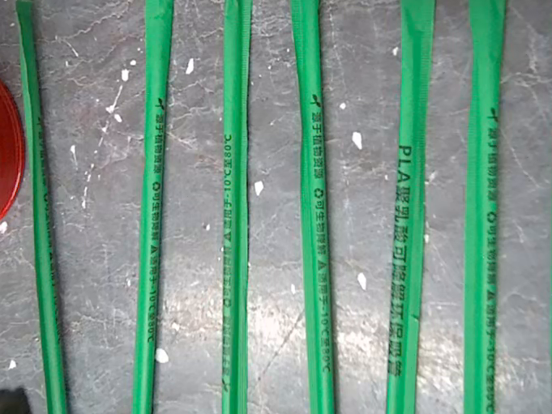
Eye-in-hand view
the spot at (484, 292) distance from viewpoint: 22cm
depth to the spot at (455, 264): 22cm
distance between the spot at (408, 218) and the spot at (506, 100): 6cm
